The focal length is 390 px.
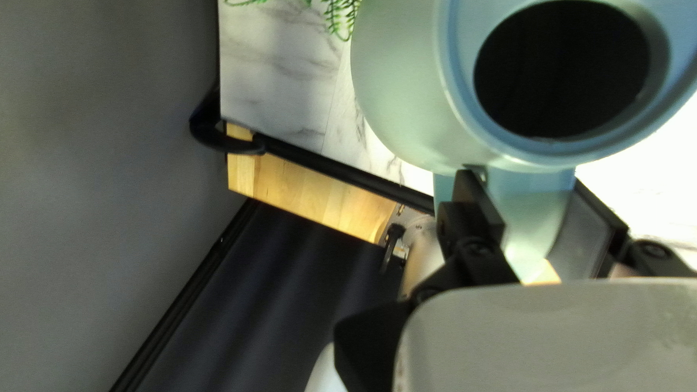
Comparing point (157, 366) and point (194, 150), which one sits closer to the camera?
point (194, 150)

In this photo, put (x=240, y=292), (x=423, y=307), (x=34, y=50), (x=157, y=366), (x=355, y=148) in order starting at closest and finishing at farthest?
(x=423, y=307) → (x=34, y=50) → (x=355, y=148) → (x=157, y=366) → (x=240, y=292)

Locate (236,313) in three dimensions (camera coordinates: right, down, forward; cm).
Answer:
(-22.9, 21.8, 79.0)

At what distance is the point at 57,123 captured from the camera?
34.5 centimetres

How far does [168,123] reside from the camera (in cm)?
50.8

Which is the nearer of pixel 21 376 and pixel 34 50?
pixel 34 50

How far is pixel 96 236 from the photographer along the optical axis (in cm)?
45.6

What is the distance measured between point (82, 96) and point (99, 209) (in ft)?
0.460

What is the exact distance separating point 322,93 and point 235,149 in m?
0.157

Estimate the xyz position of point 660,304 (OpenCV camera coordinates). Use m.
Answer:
(0.058, 0.018, 0.073)

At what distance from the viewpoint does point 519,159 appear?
0.378ft

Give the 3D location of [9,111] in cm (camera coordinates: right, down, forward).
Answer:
(-26.1, -7.2, 29.9)

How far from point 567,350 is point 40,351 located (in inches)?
21.90

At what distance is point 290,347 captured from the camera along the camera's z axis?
0.770m

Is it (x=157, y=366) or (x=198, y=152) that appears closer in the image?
(x=198, y=152)

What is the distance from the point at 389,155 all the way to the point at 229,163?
28.0 centimetres

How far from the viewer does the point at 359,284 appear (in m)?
0.882

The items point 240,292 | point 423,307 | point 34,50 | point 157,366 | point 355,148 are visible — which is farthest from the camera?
point 240,292

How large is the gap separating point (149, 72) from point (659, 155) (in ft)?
1.873

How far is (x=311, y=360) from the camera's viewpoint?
2.504 ft

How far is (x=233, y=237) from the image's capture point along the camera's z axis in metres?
0.882

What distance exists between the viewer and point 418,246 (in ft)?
1.922
